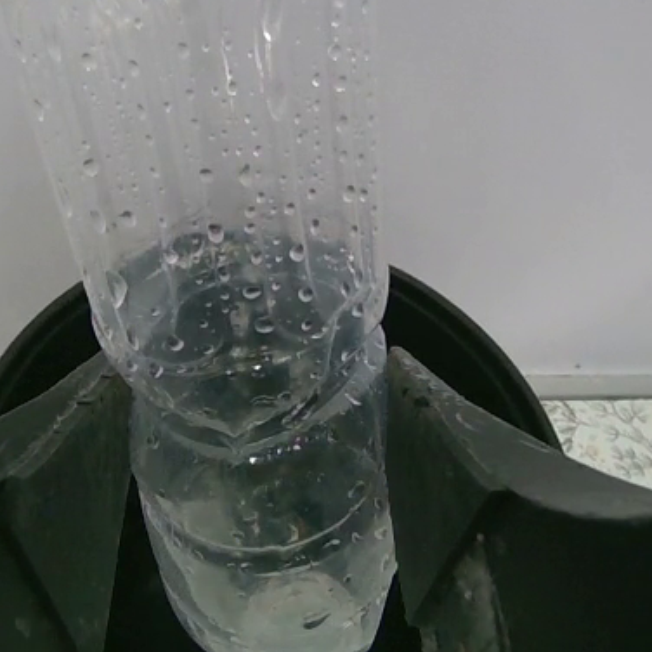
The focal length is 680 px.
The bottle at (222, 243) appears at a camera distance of 12.5 cm.
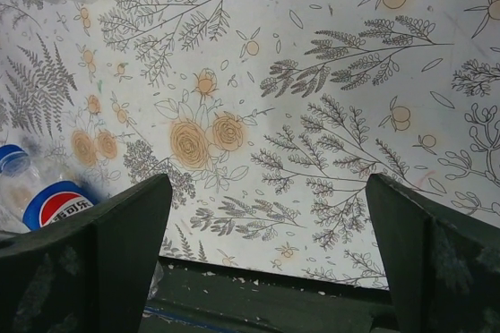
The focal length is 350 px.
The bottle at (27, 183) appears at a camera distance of 39.3 cm.
